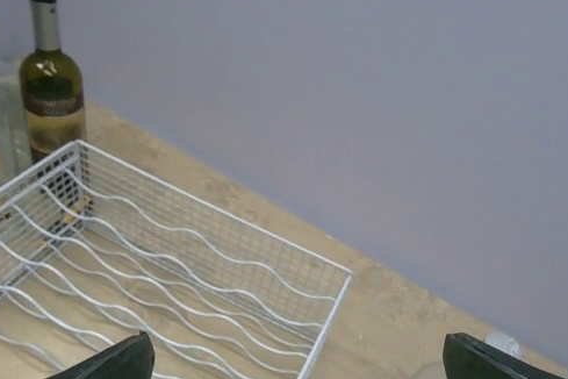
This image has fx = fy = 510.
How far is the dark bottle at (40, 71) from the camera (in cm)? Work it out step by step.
Real size ≈ 6.7 cm
Endpoints: (20, 75), (77, 66)
Size in pixels = √((77 − 20)² + (75 − 66)²) = 58 px
Depth = focal length × real size / size in pixels = 510 × 6.7 / 58 = 58.9 cm
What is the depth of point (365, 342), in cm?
68.0
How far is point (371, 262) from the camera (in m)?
0.795
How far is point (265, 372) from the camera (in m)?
0.611
